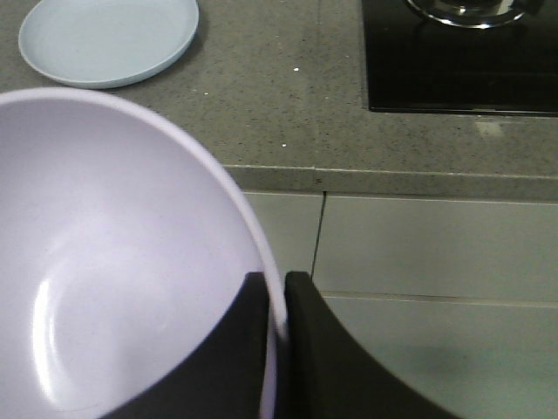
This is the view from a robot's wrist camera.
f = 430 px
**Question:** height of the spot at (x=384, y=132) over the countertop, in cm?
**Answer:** 0.0 centimeters.

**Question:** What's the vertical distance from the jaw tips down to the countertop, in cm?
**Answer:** 26.4 centimeters.

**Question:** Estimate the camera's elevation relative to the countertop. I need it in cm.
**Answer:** 38.2 centimeters.

